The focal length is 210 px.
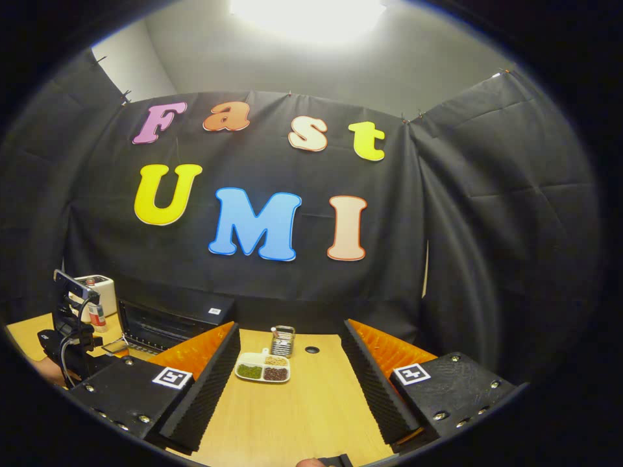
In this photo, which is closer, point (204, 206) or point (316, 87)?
point (204, 206)

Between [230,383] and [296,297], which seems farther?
[296,297]

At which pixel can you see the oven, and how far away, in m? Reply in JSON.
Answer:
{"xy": [163, 321], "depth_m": 0.465}

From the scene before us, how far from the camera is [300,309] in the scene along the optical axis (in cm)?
80.1

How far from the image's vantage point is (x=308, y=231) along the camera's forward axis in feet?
2.748

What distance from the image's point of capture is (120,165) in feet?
2.336

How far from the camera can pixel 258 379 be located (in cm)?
41.3

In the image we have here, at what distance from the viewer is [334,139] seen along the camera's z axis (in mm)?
929

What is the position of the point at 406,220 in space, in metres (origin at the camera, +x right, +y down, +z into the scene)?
(0.449, -0.068, 0.911)

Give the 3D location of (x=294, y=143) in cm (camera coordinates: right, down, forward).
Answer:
(-6.9, -47.0, 88.1)

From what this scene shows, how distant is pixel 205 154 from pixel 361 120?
852 millimetres

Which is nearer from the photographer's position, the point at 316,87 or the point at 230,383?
the point at 230,383

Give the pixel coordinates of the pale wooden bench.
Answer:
(293, 415)

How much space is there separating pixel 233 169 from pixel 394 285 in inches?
35.68

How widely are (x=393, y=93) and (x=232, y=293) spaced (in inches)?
74.97

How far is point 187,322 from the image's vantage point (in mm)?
412

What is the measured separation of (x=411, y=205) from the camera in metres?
0.927

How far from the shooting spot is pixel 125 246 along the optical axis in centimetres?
69.2

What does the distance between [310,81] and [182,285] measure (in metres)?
1.608
